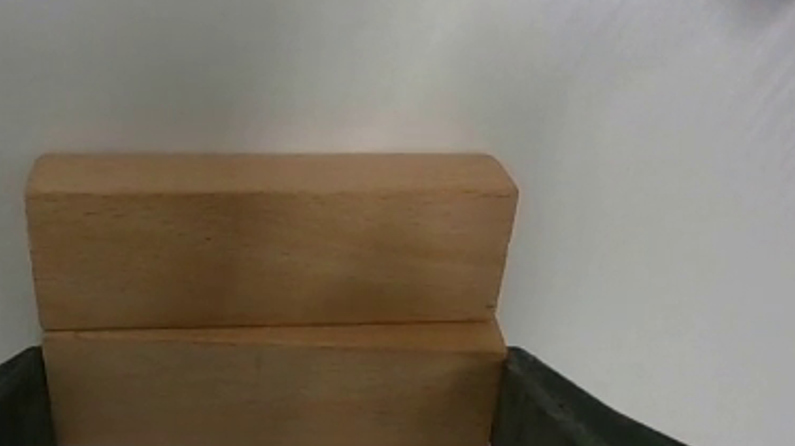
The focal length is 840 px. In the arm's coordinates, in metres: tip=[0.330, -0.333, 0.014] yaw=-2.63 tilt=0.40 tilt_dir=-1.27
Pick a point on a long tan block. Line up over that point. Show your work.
Long tan block: at (362, 389)
Spot straight below the gripper: (274, 365)
Gap right in the image ≈ 0.014 m
Gap up in the image ≈ 0.003 m
Image right, in the arm's axes = (cos(yaw), sin(yaw)) = (cos(-2.63), sin(-2.63)) = (-0.872, -0.490)
Image up, in the arm's axes = (-sin(yaw), cos(yaw)) = (0.490, -0.872)
Move = gap right * image right + gap up * image up = 0.014 * (-0.872, -0.490) + 0.003 * (0.490, -0.872) = (-0.011, -0.009) m
Goal = tip + move = (0.330, -0.333) + (-0.011, -0.009) = (0.319, -0.342) m
Length of the move = sqrt((-0.011)^2 + (-0.009)^2) = 0.014 m
Lined up before moving (within 0.02 m)? 0.014 < 0.02, so yes
